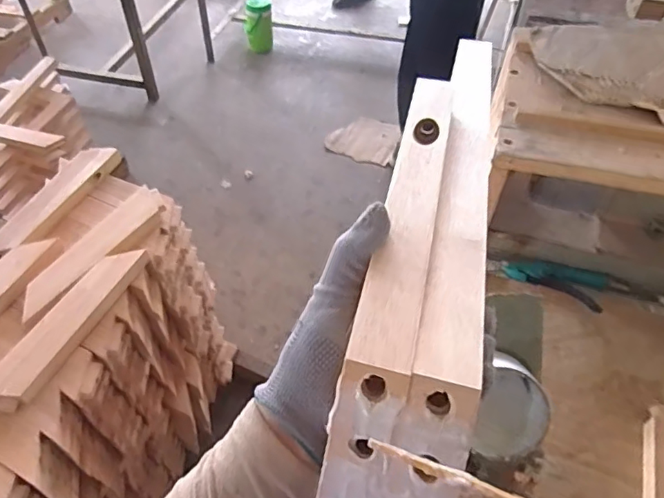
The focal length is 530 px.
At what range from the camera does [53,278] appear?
786 mm

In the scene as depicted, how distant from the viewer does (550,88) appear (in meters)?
0.728

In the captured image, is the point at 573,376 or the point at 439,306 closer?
the point at 439,306

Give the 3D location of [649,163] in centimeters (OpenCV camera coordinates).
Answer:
(34.6, -9.5, 62.4)

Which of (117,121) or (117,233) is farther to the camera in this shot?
(117,121)

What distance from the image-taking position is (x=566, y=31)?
2.594 ft

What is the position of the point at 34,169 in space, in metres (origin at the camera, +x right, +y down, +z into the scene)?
(-0.985, -0.263, 1.641)

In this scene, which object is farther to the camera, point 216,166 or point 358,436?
point 216,166

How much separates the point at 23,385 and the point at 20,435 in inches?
2.50

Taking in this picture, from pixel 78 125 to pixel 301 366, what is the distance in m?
1.865

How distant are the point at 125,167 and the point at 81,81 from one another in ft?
2.636

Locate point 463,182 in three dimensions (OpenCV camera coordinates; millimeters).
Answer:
(81, -42, 340)

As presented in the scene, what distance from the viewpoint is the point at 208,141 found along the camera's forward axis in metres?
2.235

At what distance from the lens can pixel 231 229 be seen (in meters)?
1.810

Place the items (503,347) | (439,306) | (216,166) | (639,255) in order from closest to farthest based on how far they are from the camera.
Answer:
1. (439,306)
2. (503,347)
3. (639,255)
4. (216,166)

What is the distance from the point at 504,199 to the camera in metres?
0.909

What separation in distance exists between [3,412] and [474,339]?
26.55 inches

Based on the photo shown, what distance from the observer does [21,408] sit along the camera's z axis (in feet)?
2.204

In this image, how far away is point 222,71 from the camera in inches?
106.23

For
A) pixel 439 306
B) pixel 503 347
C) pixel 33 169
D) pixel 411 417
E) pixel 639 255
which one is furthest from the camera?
pixel 33 169

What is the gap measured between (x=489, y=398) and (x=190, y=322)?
2.044 ft

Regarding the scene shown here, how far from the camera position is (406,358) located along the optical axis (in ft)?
0.779

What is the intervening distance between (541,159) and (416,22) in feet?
3.591
